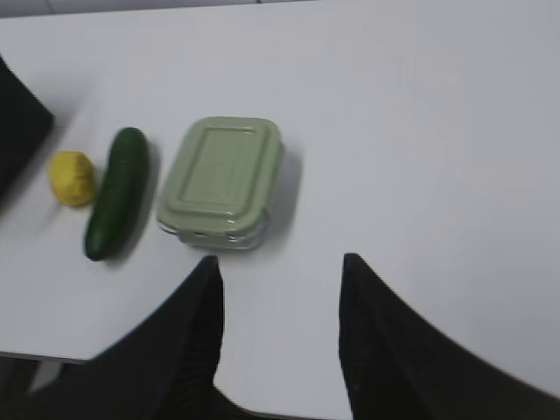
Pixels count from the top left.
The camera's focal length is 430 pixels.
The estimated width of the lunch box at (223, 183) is 10.3 centimetres.
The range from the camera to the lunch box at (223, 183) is 38.6 centimetres.
